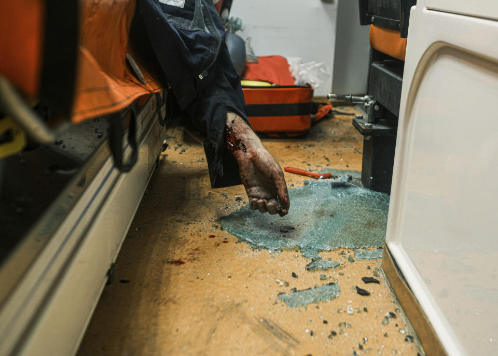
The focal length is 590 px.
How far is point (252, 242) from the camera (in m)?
1.677
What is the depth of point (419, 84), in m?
1.335
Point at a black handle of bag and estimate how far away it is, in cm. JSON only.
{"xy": [119, 141], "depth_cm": 120.0}
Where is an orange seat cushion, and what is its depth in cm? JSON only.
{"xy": [387, 42], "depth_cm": 175.0}
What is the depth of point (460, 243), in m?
1.185
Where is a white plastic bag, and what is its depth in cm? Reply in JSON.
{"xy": [308, 72], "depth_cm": 315.0}
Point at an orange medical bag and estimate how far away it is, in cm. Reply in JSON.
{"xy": [282, 109], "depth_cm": 253.5}
